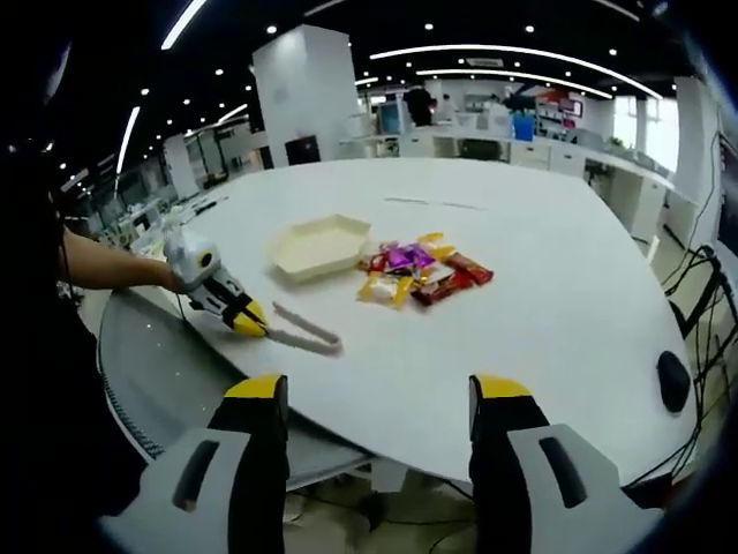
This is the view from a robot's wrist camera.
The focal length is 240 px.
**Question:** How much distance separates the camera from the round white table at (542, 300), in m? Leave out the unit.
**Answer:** 0.294

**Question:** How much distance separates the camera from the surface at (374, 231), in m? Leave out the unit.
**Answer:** 0.524

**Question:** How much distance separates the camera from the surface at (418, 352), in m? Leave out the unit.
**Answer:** 0.269

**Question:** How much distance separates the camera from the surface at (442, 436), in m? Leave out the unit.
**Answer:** 0.185

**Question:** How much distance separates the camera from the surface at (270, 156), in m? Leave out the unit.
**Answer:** 3.280

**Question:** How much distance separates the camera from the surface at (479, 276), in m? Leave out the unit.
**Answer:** 0.344

